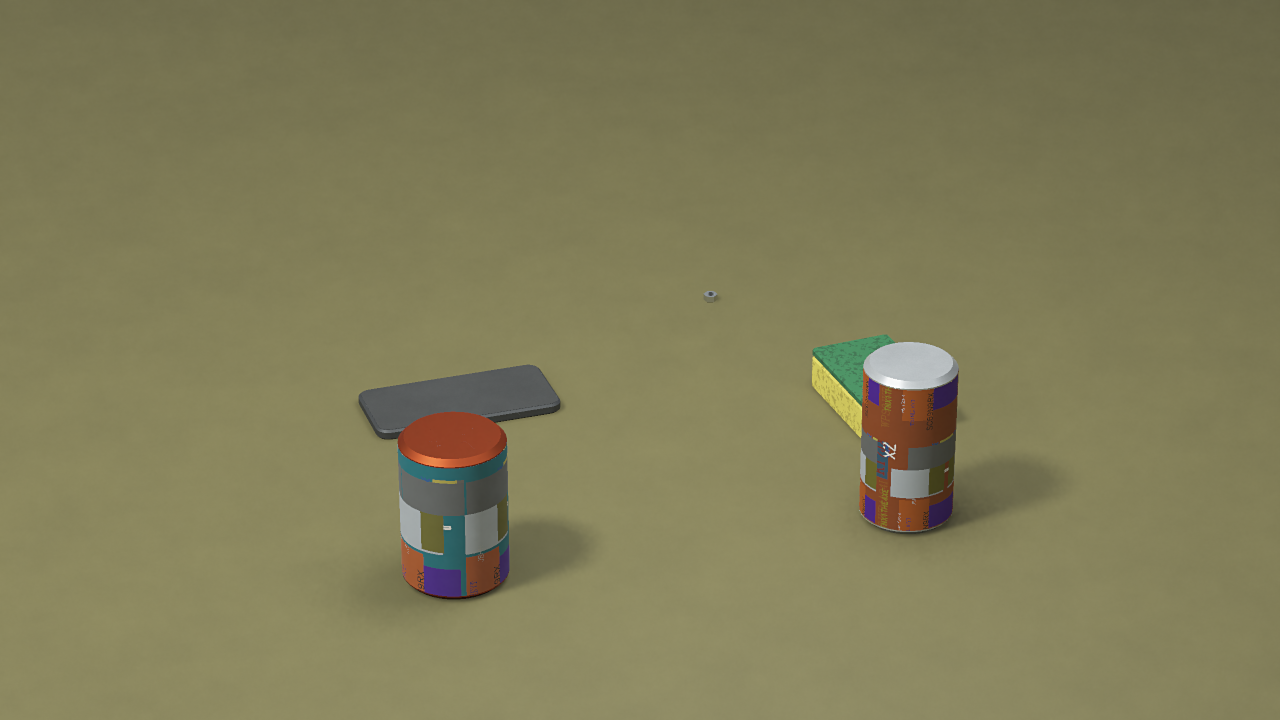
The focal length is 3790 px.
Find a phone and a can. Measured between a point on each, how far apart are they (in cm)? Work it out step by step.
Phone: pixel (461, 394), depth: about 282.4 cm
Can: pixel (908, 437), depth: about 261.8 cm
Gap across the image: about 32.0 cm
Depth gap = 282.4 - 261.8 = 20.6 cm
Straight-line distance = sqrt(gap across the image^2 + depth gap^2) = sqrt(32.0^2 + 20.6^2) = 38.1 cm
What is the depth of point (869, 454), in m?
2.643
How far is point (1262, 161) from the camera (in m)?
3.204
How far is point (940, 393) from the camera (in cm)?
260.9
